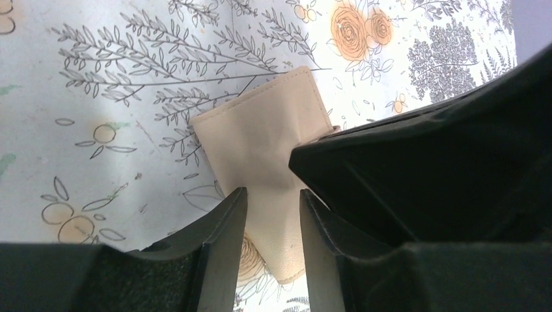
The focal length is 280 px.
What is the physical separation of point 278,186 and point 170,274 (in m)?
0.109

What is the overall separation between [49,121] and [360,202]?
127mm

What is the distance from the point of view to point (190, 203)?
14.1 cm

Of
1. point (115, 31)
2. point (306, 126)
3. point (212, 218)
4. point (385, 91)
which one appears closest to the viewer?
point (212, 218)

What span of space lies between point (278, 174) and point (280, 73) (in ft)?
0.213

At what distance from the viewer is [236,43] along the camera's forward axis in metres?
0.158

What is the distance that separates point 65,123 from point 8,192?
0.032m

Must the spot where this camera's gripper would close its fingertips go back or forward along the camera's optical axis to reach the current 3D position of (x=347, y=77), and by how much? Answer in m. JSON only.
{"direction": "forward", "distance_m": 0.058}

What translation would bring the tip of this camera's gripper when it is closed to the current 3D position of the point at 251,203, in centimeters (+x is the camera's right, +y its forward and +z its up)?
(-1.2, 0.3, -0.6)

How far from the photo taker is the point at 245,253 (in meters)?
0.157

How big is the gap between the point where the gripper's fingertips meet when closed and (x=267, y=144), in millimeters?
26

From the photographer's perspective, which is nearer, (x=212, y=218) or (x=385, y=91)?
(x=212, y=218)

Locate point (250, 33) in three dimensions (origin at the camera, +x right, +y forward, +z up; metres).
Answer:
(-0.016, 0.163, 0.073)

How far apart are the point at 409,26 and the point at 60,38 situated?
266 millimetres

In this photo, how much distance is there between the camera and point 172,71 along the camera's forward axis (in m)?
0.138

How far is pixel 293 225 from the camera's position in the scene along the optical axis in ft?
0.529

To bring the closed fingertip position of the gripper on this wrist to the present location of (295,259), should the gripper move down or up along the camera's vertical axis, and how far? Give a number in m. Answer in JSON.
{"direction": "down", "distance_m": 0.041}

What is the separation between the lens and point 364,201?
0.106m

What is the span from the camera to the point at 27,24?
0.108 meters

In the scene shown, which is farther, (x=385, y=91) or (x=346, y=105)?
(x=385, y=91)

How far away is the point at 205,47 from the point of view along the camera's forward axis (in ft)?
0.484

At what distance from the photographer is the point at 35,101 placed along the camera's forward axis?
0.356ft

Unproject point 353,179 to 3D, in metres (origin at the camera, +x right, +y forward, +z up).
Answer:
(0.029, 0.106, -0.008)

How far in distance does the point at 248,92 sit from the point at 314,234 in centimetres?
8.3

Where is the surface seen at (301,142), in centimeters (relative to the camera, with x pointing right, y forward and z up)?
(1.3, 15.5, 0.9)

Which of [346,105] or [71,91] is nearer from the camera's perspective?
[71,91]

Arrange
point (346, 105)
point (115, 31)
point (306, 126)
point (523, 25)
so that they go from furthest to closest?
point (523, 25) > point (346, 105) > point (306, 126) > point (115, 31)
